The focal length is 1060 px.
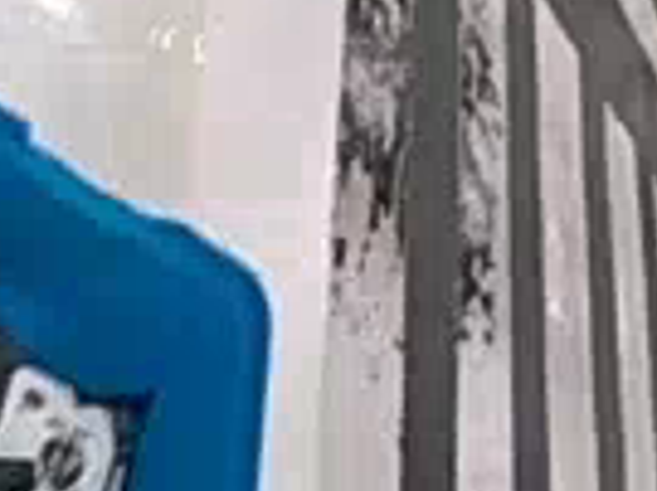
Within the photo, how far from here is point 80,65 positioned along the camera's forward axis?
52.3cm

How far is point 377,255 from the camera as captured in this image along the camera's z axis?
2.498 m

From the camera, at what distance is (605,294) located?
4.285 meters

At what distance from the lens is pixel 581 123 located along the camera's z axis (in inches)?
172.04

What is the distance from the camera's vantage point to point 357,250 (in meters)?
2.416

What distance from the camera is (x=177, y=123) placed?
58.7cm

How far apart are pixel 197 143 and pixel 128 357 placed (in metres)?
0.158

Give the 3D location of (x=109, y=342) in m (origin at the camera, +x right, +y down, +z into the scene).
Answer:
(-0.095, 0.042, 0.481)

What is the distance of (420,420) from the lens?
259.7 centimetres

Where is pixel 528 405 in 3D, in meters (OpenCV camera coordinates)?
(0.619, 0.490, 3.267)

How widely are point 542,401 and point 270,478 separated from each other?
9.489ft

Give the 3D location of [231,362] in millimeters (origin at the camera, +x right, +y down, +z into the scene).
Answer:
(-42, 51, 481)

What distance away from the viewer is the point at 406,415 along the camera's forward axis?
8.290 ft

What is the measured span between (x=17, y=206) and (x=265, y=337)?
5.33 inches

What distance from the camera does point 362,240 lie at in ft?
8.006

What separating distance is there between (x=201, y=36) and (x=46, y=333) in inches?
8.89

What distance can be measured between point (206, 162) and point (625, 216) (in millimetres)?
4401

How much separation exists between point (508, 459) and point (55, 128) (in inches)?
107.18
